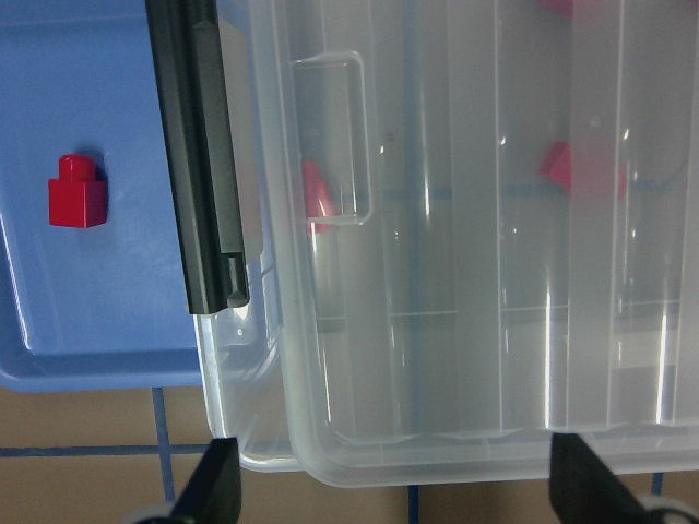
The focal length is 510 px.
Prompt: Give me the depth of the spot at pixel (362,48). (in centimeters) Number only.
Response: 40.0

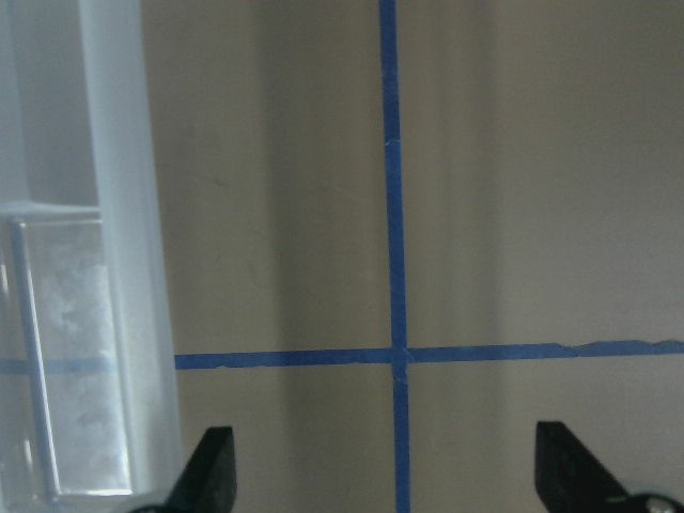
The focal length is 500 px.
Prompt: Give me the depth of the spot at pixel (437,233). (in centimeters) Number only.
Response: 31.5

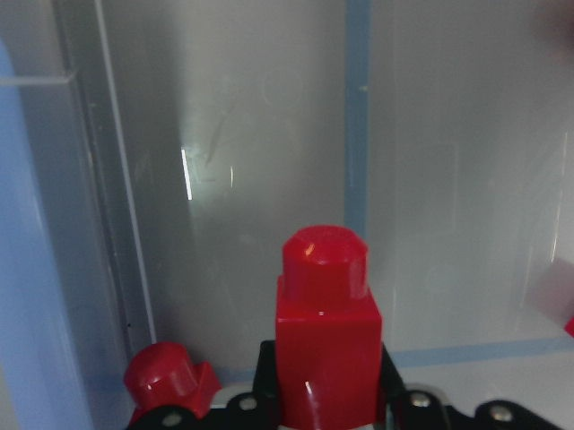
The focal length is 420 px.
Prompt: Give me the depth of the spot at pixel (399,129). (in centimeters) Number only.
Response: 17.5

